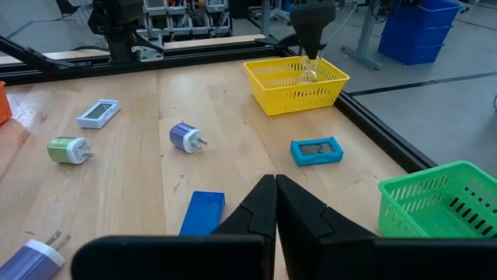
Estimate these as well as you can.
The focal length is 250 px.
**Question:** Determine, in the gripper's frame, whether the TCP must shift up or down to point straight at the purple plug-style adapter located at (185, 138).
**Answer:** down

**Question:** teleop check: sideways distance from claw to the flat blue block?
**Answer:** left by 2.3 in

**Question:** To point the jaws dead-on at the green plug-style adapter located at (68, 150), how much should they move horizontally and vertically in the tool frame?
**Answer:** left by 9.4 in / down by 2.6 in

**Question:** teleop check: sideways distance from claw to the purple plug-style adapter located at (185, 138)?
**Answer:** left by 3.8 in

